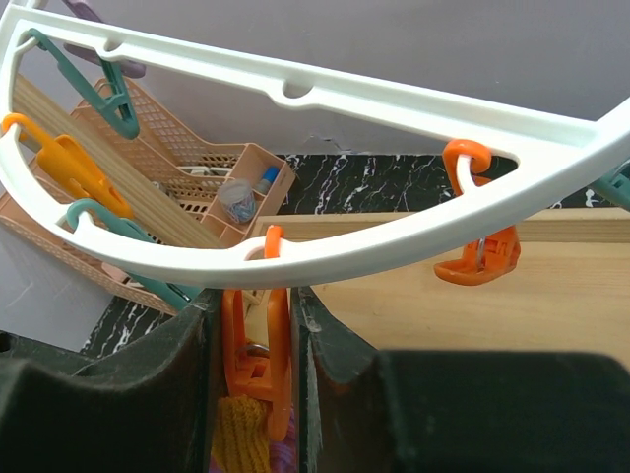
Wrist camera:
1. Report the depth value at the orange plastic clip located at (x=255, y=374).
About 13.7 centimetres.
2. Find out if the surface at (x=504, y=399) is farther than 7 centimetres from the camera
No.
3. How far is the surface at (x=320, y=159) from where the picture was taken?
About 81.3 centimetres.
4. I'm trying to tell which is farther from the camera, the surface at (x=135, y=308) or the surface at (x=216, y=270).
The surface at (x=135, y=308).
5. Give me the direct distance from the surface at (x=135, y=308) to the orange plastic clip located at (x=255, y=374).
About 72.7 centimetres.
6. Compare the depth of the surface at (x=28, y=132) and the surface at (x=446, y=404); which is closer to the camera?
The surface at (x=446, y=404).
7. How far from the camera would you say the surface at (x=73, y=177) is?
About 19.3 centimetres.
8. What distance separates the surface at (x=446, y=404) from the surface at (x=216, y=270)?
About 9.3 centimetres.
